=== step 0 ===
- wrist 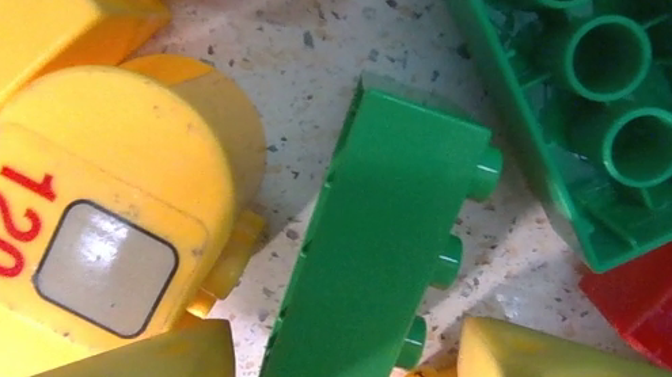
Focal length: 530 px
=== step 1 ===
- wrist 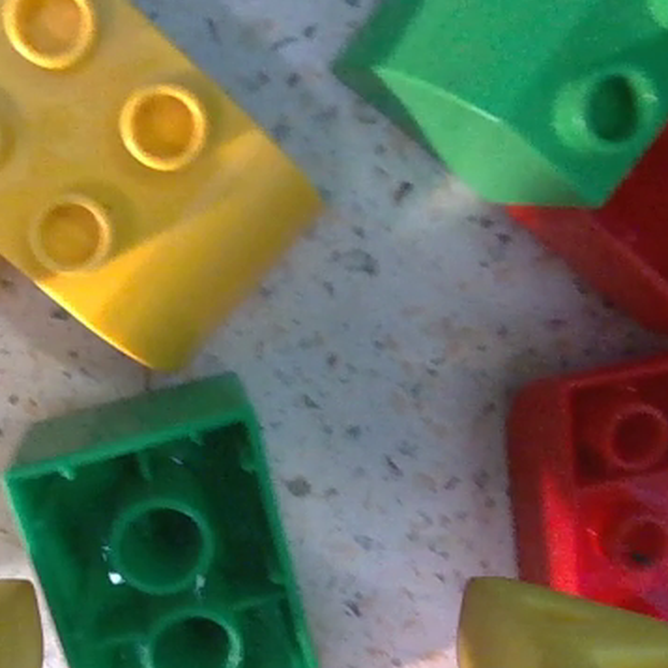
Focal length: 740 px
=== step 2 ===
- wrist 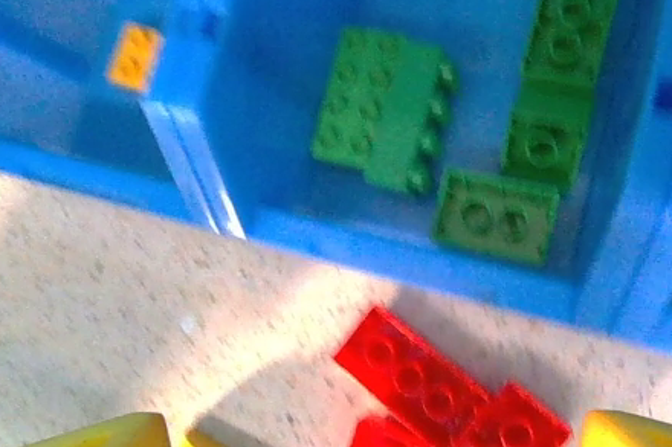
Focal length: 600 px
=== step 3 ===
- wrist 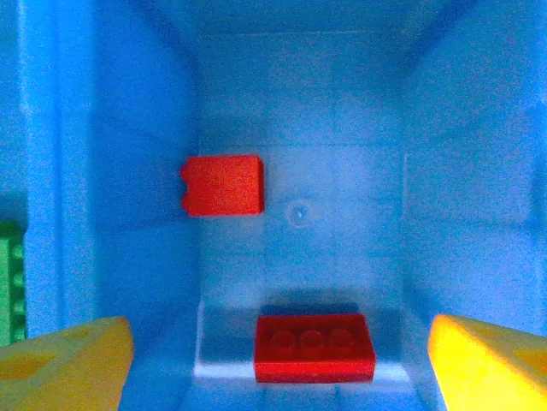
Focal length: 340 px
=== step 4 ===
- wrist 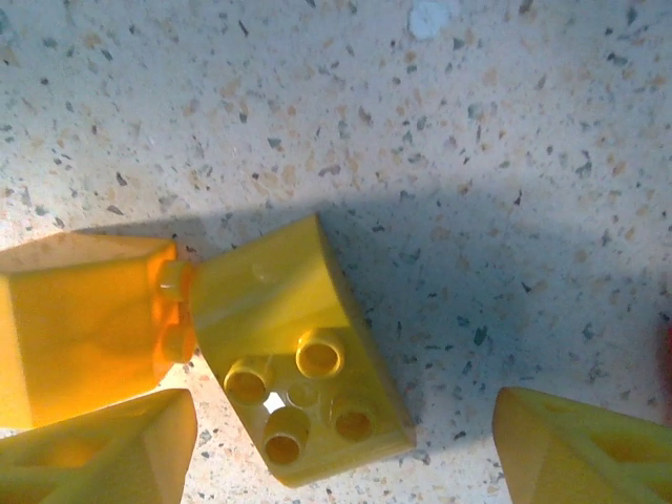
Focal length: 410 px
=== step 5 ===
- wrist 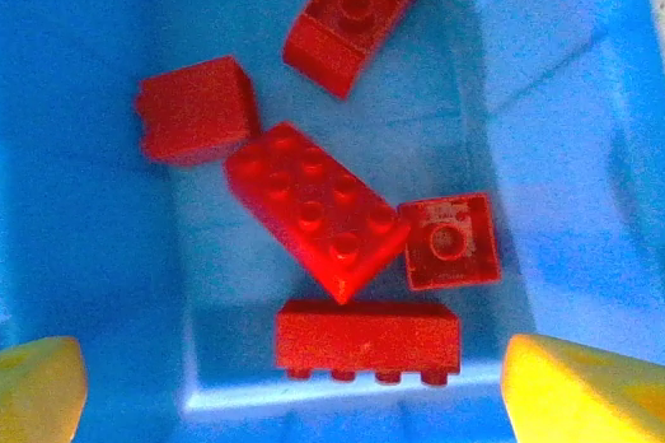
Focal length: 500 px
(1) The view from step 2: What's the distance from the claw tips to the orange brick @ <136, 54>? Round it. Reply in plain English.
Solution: Close to 11 inches.
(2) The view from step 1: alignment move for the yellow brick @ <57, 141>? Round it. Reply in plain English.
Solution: 1 inch to the left and 2 inches up, then it's aligned.
